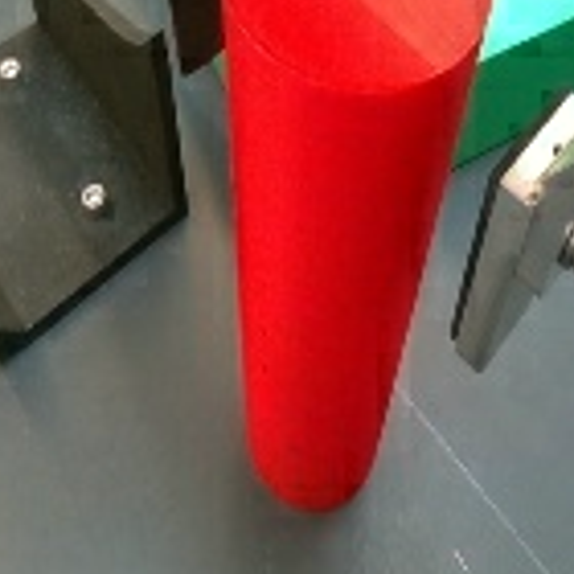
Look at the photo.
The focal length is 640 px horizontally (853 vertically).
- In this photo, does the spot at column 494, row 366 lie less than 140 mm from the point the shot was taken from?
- nope
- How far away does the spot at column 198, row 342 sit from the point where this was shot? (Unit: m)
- approximately 0.25 m
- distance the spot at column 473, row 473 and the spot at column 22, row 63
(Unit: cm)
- approximately 25 cm
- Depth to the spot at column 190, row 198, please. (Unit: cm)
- approximately 28 cm
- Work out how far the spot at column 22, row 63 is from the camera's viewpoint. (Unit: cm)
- approximately 31 cm
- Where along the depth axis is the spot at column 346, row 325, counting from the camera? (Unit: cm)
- approximately 15 cm
